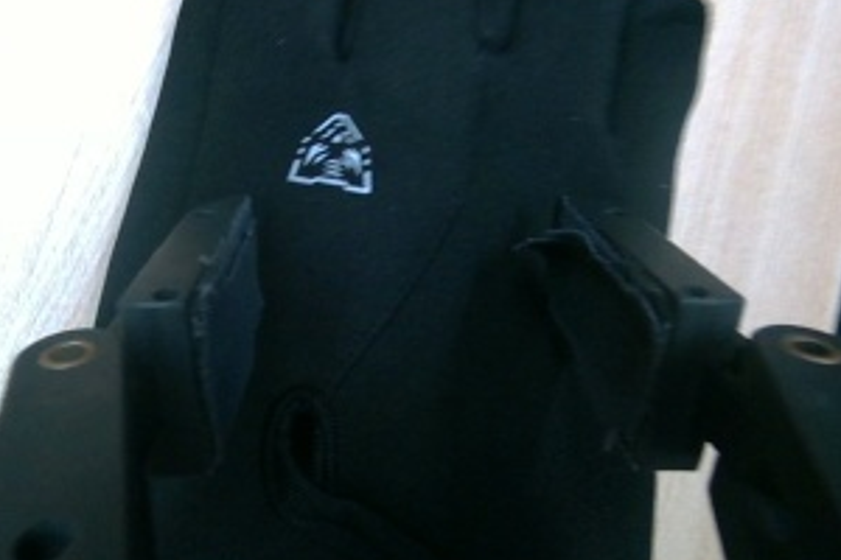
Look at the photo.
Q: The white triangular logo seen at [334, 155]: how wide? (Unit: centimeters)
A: My estimate is 1.2 cm.
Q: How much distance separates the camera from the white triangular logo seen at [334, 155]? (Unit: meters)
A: Somewhere near 0.104 m.
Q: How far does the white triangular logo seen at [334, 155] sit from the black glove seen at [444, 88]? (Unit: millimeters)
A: I get 23 mm.
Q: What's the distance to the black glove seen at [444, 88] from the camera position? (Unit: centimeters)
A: Approximately 10.8 cm.
